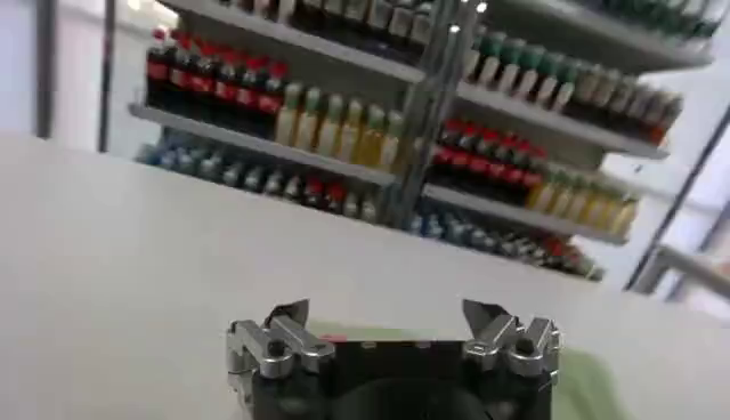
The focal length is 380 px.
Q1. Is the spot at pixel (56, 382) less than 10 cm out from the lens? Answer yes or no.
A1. no

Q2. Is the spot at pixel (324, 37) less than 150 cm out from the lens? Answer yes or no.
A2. yes

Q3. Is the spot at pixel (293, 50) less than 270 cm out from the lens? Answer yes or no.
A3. yes

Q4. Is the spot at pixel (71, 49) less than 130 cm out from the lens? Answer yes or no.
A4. no

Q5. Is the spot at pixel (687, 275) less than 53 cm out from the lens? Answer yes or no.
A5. no

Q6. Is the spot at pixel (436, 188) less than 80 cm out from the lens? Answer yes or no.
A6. no

